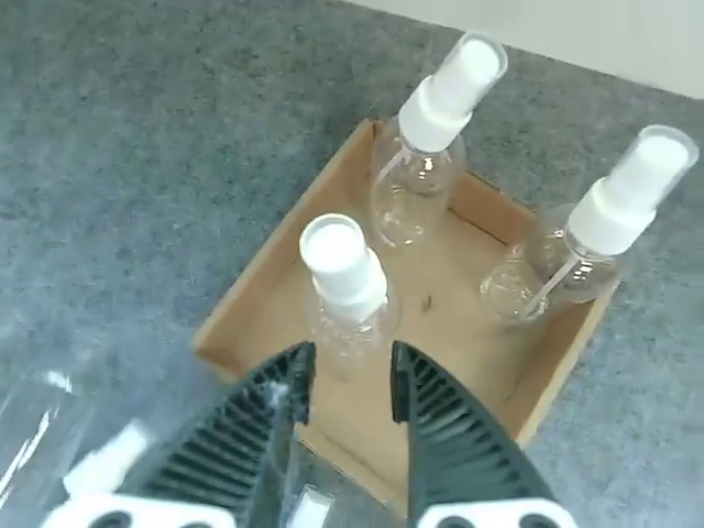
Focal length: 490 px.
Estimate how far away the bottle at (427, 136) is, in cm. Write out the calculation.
True size ≈ 3.3 cm
Edges: (391, 120), (464, 153)
Size in pixels = √((464 − 391)² + (153 − 120)²) = 80 px
Depth = focal length × true size ÷ size in pixels = 490 × 3.3 ÷ 80 = 20.2 cm
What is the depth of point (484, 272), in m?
0.283
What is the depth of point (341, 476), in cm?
25.6
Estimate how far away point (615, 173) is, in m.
0.159
